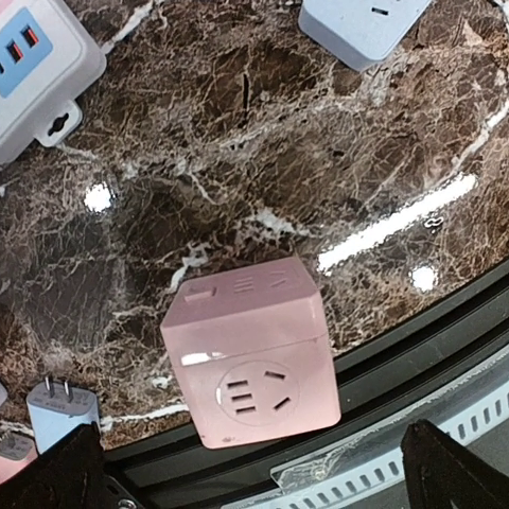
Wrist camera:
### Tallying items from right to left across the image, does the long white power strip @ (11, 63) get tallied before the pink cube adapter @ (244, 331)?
no

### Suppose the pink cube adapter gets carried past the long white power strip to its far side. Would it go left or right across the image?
left

